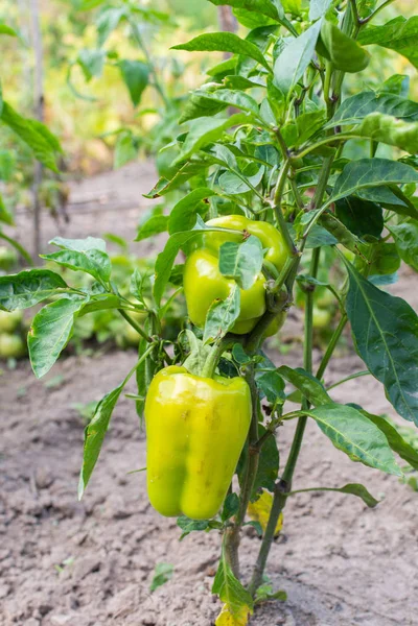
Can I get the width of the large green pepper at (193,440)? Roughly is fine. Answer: I'd estimate 68 mm.
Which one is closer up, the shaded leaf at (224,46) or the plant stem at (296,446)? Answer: The nearer one is the shaded leaf.
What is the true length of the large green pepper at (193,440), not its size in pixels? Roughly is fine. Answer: It comes to about 98 mm.
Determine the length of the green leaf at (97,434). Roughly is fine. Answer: I'd guess 96 mm.
